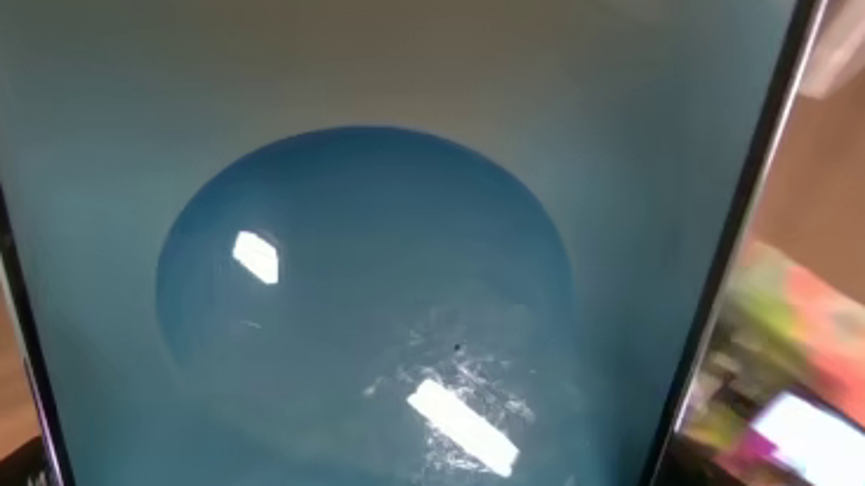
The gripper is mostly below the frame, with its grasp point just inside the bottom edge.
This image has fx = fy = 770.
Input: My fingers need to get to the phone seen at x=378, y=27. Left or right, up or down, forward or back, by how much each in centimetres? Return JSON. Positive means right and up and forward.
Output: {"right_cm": 0.3, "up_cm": 5.7, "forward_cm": -0.5}
